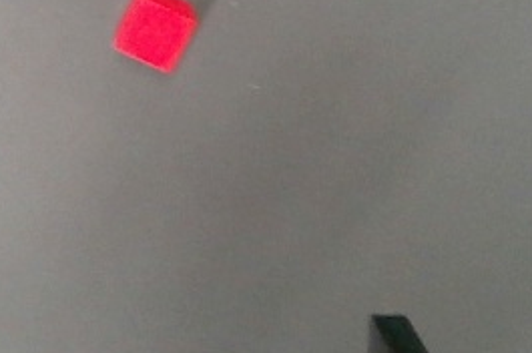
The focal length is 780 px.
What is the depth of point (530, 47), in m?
0.49
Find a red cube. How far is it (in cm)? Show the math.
Pixel: (155, 33)
Edges: (125, 12), (188, 44)
Span in the image = √((188 - 125)² + (44 - 12)²) = 71 px
Physical span ≈ 4.0 cm
Distance from the camera = focal length × physical span / span in the image = 780 × 4.0 / 71 = 43.9 cm
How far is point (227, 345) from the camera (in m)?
0.57
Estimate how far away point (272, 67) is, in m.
0.49
